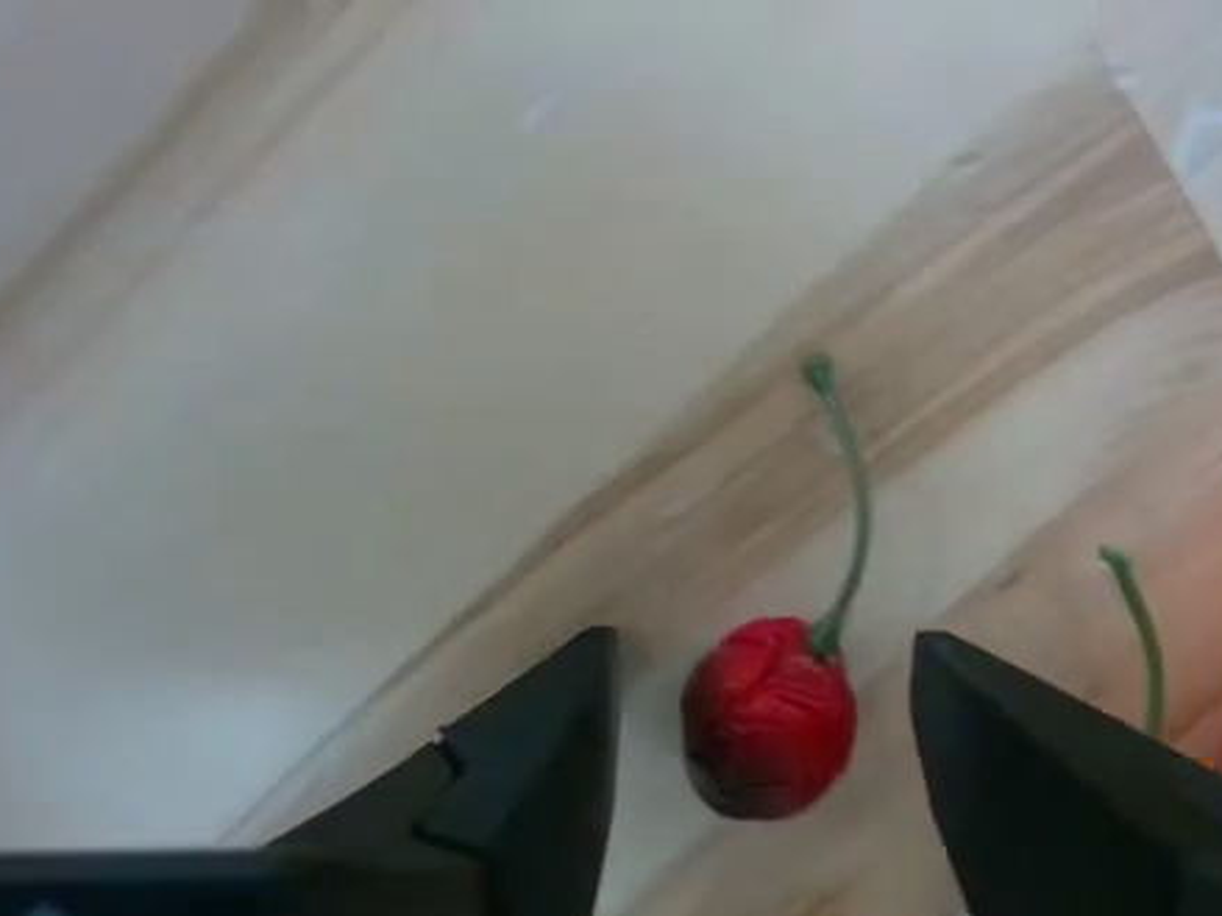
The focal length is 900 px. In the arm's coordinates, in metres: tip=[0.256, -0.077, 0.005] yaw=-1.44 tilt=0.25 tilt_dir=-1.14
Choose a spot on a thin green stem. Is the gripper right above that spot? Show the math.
Thin green stem: at (819, 366)
Going straight down, the gripper lands at: (770, 668)
Error right in the image: about 0.005 m
Error up in the image: about 0.037 m
Image right, in the arm's axes = (cos(yaw), sin(yaw)) = (cos(-1.44), sin(-1.44)) = (0.130, -0.991)
Image up, in the arm's axes = (-sin(yaw), cos(yaw)) = (0.991, 0.130)
Move = error right * image right + error up * image up = 0.005 * (0.130, -0.991) + 0.037 * (0.991, 0.130) = (0.037, 0.000) m
Goal = tip + move = (0.256, -0.077) + (0.037, 0.000) = (0.293, -0.077) m
Length of the move = sqrt(0.037^2 + 0.000^2) = 0.037 m
Lined up (within 0.02 m)? 0.037 >= 0.02, so no
